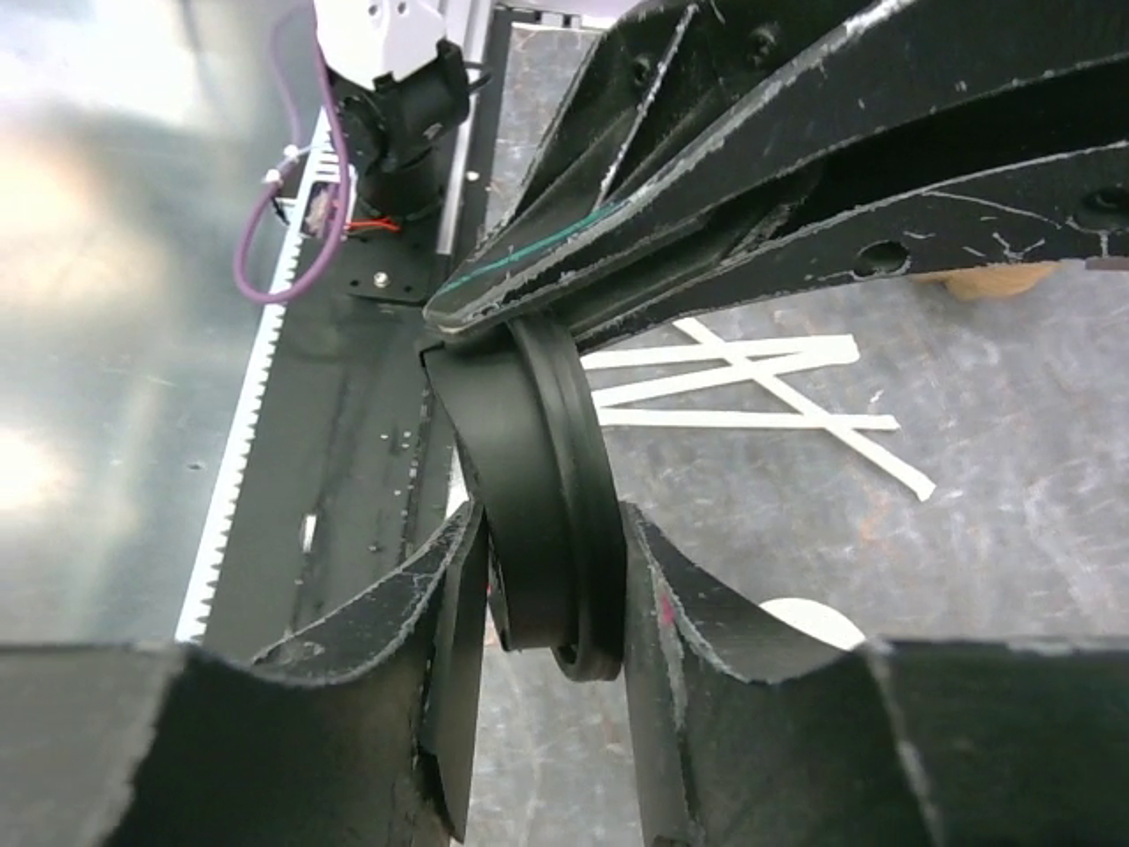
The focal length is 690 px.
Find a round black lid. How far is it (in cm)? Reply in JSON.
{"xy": [538, 479], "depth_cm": 13.0}
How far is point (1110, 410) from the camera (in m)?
0.552
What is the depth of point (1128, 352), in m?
0.576
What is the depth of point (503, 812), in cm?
40.4
